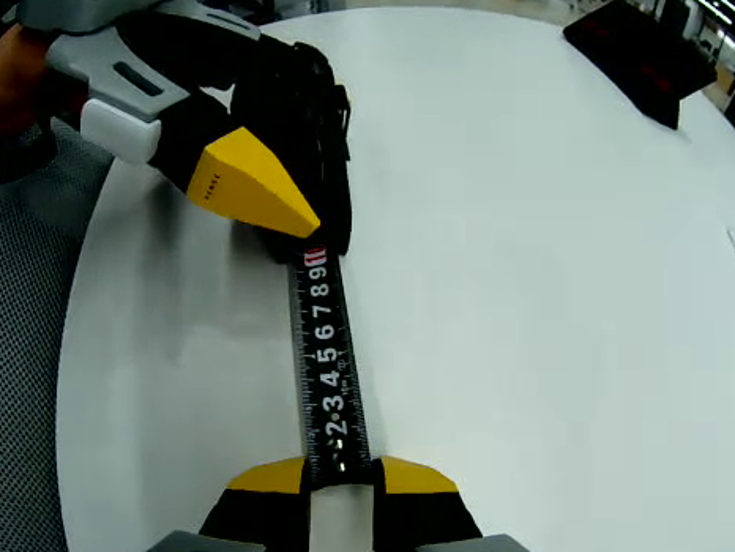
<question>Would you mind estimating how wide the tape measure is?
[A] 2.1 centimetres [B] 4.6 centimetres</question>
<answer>[A]</answer>
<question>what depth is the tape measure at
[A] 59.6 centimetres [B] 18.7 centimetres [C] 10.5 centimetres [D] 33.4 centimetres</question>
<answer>[C]</answer>
